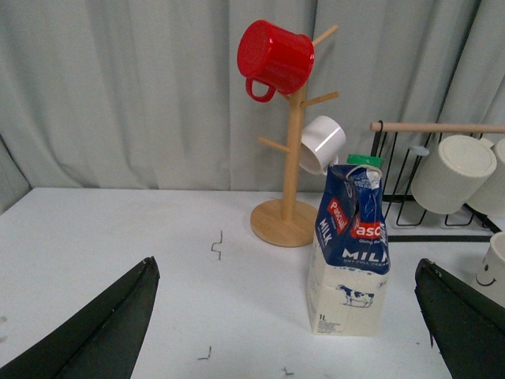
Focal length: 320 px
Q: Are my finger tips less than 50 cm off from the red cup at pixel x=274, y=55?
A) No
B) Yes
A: B) Yes
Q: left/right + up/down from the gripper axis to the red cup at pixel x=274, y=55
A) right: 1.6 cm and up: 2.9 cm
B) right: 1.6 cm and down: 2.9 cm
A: A) right: 1.6 cm and up: 2.9 cm
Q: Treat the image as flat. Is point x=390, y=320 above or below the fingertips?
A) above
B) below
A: B) below
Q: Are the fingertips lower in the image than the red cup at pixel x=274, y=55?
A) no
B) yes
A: B) yes
